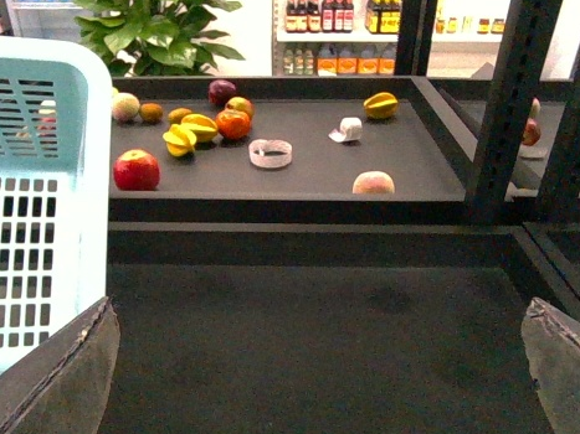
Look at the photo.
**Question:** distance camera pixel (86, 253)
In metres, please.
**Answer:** Around 0.315 m

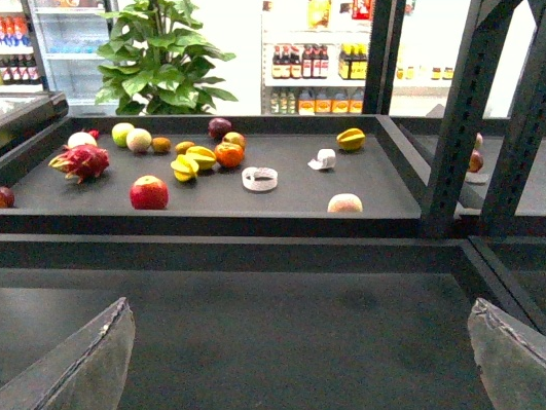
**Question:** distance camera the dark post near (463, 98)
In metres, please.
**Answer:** Around 0.709 m

